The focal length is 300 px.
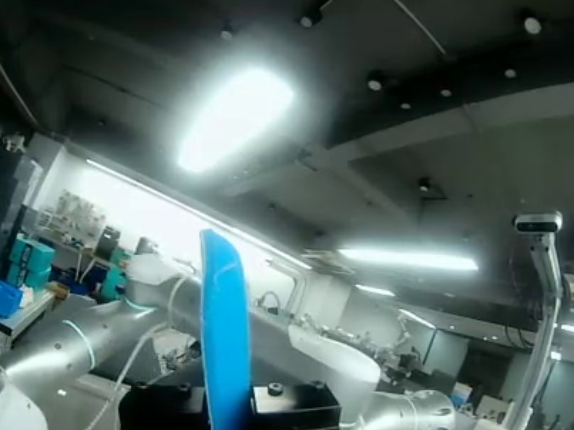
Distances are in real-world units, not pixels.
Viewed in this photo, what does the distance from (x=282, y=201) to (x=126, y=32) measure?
3587 mm

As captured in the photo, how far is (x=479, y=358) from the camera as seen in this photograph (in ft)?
16.404

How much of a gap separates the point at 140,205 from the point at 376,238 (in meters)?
4.148

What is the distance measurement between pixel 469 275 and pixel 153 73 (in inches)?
203.41

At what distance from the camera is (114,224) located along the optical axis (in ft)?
15.882

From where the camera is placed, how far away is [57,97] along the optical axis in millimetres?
3638

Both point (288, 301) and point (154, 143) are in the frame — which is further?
point (288, 301)

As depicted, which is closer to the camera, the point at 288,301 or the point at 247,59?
the point at 247,59

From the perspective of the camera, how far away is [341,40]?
1780 millimetres

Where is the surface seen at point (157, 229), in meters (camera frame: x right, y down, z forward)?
(-2.355, 0.250, 5.150)

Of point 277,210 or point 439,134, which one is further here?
point 277,210

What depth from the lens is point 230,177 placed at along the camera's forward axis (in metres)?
4.696

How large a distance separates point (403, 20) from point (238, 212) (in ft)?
14.372

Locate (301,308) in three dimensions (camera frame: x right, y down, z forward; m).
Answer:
(0.297, 1.742, 5.491)

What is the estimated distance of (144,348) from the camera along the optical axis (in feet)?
4.869

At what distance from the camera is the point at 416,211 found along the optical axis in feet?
11.255

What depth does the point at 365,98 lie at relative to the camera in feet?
7.296

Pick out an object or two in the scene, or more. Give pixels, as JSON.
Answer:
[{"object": "insole", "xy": [222, 375]}]
